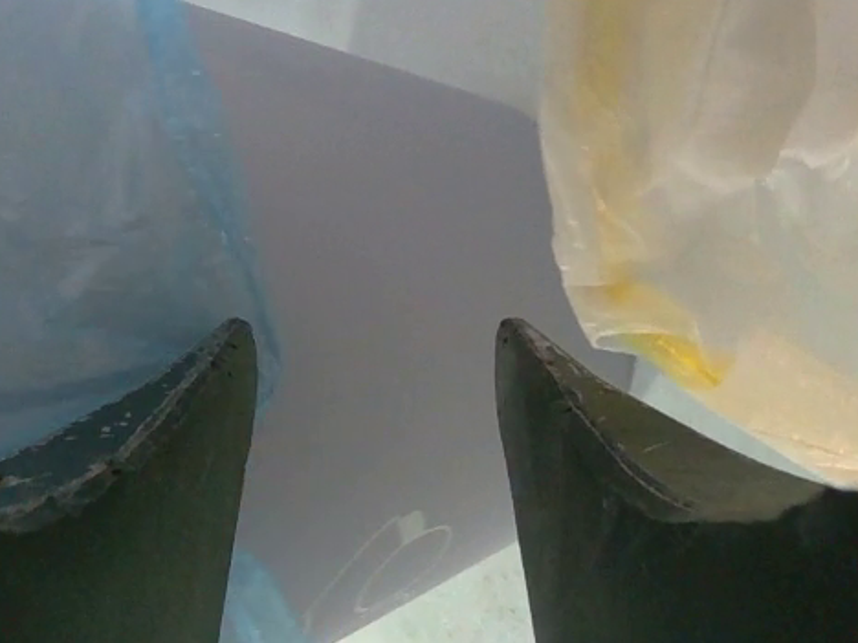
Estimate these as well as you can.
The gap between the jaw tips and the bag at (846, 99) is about 16.4cm.
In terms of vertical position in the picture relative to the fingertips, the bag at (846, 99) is further up.
